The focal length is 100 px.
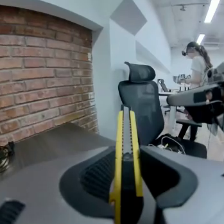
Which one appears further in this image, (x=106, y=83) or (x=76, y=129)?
(x=106, y=83)

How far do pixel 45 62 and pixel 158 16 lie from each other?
315.0 cm

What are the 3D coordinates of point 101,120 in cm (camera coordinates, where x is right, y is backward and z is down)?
(-8.7, -82.8, 7.1)

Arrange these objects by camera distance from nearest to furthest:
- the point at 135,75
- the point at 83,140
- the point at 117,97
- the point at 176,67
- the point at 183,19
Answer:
the point at 83,140 → the point at 135,75 → the point at 117,97 → the point at 183,19 → the point at 176,67

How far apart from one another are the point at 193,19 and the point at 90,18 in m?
3.892

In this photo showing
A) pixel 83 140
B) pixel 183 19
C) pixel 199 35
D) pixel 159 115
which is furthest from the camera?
pixel 199 35

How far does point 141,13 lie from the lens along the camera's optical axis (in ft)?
1.784

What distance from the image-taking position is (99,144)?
1.362 ft

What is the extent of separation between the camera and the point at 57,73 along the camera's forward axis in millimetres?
539

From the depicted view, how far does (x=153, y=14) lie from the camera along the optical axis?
4.568 feet

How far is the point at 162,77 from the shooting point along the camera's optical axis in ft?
9.831

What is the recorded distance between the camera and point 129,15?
1.780ft

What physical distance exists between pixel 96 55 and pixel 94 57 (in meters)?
0.026

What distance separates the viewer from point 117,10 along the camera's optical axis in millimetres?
467

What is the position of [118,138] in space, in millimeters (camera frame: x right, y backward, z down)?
(8, -125, 34)

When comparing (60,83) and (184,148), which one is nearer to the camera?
(60,83)

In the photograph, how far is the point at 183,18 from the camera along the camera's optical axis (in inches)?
67.66

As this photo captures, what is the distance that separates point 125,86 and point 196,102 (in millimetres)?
500

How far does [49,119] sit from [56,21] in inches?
23.82

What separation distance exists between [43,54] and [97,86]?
0.431 m

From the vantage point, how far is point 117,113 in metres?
0.742

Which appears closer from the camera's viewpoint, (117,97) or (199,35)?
(117,97)

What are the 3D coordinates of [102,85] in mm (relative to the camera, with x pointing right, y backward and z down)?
(-76, -715, -197)
